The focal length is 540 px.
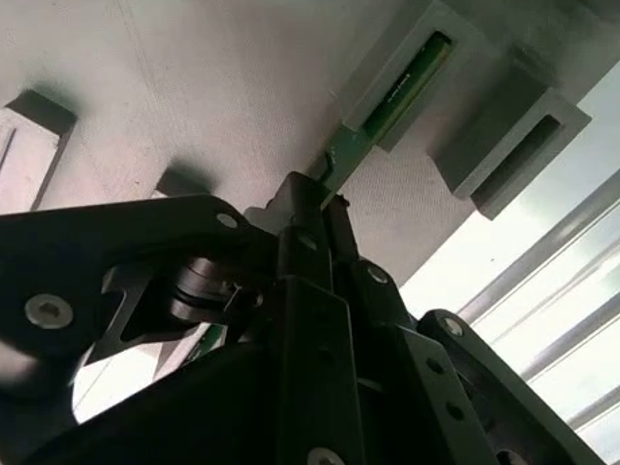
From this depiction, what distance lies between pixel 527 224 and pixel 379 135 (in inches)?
3.01

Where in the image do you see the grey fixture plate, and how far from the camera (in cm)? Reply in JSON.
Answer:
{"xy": [181, 41], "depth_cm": 14.5}

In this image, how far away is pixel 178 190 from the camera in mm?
167

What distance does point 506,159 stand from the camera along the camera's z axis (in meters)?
0.147

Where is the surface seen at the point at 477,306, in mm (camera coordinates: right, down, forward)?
(62, 28, 204)

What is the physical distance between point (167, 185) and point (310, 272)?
0.236 ft

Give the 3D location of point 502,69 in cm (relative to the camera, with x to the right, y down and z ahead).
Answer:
(5.3, -4.5, 15.2)

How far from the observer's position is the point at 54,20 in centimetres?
14.1

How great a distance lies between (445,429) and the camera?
0.265 ft

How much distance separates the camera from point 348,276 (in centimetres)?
12.8

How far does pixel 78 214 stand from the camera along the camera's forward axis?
0.094m

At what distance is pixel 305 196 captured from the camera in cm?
14.8

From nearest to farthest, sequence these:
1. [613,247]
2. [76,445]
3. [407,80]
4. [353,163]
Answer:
[76,445]
[407,80]
[353,163]
[613,247]

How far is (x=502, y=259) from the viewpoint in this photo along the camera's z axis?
0.632ft

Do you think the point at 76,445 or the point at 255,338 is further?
the point at 255,338

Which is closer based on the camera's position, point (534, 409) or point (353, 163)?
point (534, 409)

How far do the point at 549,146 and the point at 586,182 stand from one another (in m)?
0.048

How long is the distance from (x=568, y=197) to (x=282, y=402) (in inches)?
5.67
